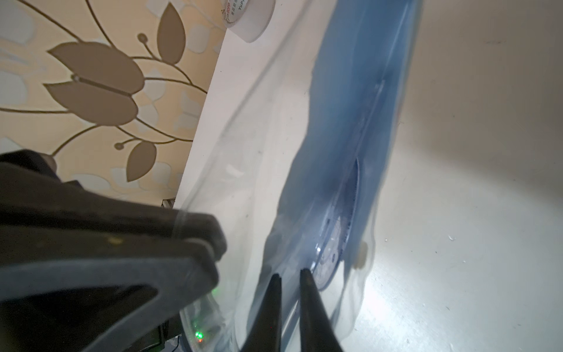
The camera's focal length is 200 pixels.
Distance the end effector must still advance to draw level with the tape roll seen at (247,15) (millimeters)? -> 343 mm
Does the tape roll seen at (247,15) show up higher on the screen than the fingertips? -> Yes
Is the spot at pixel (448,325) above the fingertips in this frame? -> No
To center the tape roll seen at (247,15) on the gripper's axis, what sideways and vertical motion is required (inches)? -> Left 2.7 in / up 6.3 in
